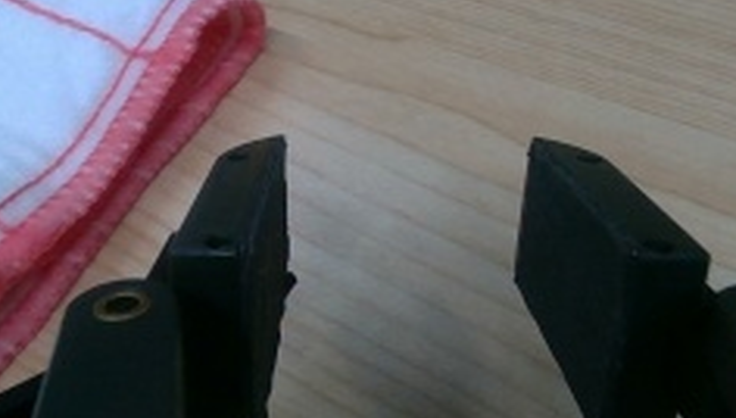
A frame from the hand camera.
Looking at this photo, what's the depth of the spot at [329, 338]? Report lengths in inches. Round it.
~5 in
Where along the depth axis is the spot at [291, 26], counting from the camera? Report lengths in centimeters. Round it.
~17 cm
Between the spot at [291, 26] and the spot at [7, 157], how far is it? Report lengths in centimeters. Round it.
~7 cm
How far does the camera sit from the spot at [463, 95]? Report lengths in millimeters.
~153 mm
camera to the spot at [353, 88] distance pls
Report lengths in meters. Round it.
~0.16 m
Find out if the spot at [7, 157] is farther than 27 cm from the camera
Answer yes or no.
No
